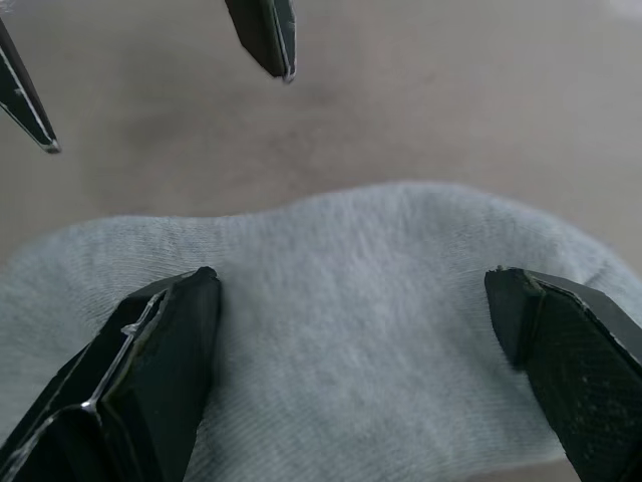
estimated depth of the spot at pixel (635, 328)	0.06 m.
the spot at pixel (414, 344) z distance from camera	0.09 m.
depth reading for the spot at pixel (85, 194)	0.13 m.
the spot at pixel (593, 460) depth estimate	0.07 m.
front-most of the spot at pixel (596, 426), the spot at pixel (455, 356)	The spot at pixel (596, 426).
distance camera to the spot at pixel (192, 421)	0.07 m.
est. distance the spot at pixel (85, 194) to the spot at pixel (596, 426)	0.14 m.
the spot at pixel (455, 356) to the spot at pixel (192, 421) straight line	0.06 m.
